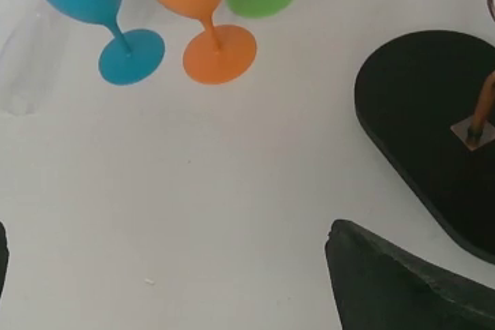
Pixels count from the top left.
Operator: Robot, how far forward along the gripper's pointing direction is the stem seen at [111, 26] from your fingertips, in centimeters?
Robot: 35.4 cm.
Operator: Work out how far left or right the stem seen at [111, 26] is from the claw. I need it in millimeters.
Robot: 55 mm left.
